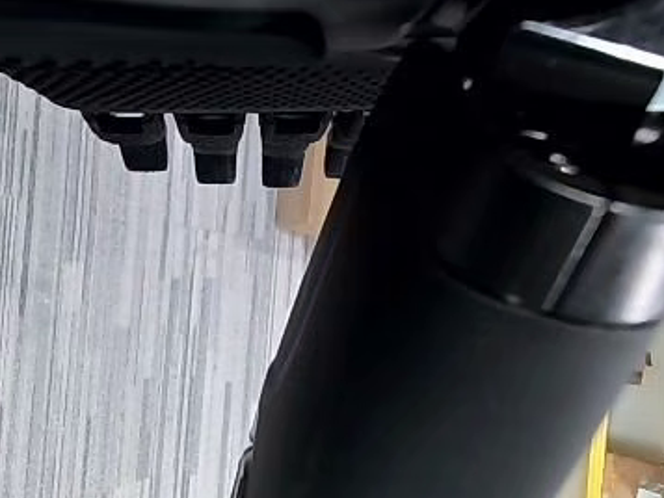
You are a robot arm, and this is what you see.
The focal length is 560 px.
Query: Relative to the camera, is the point at <348, 212> nearer than the point at <229, 168>?
Result: Yes.
Query: Guess how far the point at <146, 400> is from the lens.
Result: 97.1 centimeters.
Query: Relative to the camera, is the point at <326, 368> farther off than the point at <224, 283>?
Result: No.
Query: Is the point at <112, 179> less than 200 centimeters from the camera?
Result: Yes.
